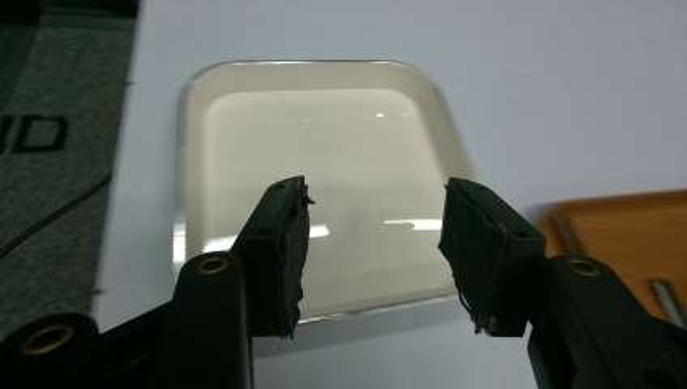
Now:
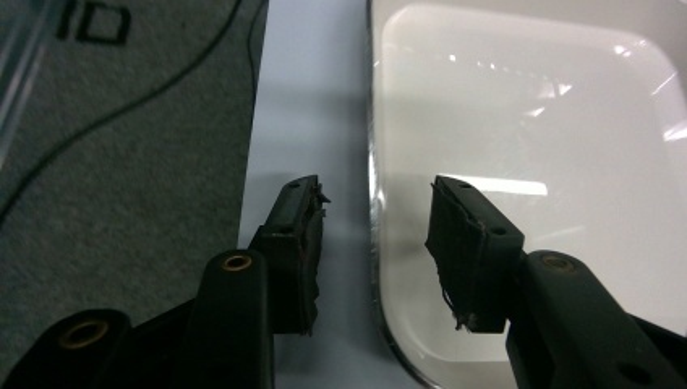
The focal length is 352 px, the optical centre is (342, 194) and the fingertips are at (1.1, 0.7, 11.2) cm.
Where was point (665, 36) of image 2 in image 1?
[411, 90]
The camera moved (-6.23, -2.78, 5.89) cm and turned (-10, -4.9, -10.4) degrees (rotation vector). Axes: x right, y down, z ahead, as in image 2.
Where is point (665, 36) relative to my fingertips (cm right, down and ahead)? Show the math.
Match in image 1: (411, 90)
Lens distortion: small
With the camera's turn undone = (411, 90) rotated by (10, 4.9, 10.4) degrees = (474, 35)
Shift in x = 474 - 665 = -191 px
Pixels from centre = 474 - 342 = 132 px
Depth = (focal length * move right - pixels from centre * move ahead) / shift = (352 * (-6.23) - 132 * 5.89) / (-191) = (-2192.96 - 777.48) / (-191) = -2970.44 / (-191) = 15.6 cm
Right of the camera = (x - centre x) * depth / focal length = (665 - 342) * 15.6 / 352 = 14.3 cm
Down from the camera = (y - centre y) * depth / focal length = (36 - 194) * 15.6 / 352 = -7.0 cm
From the fingertips = (right, down, depth) - fingertips = (14.3, -7.0, 15.6) - (1.1, 0.7, 11.2) = (13.2, -7.7, 4.4) cm
Between the fingers? no
